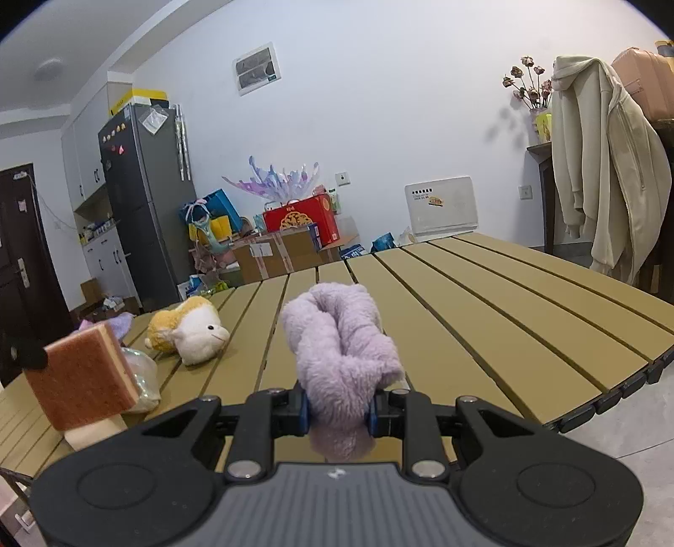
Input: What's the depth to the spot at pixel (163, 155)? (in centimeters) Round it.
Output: 197 cm.
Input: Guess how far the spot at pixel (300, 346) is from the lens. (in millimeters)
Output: 119 mm.
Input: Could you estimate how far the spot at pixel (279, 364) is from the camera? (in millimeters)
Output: 288 mm.
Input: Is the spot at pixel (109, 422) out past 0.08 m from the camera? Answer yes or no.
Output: Yes.
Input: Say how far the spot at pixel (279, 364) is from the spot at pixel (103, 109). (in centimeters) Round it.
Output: 333 cm.
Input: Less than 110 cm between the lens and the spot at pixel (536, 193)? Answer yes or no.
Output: No.
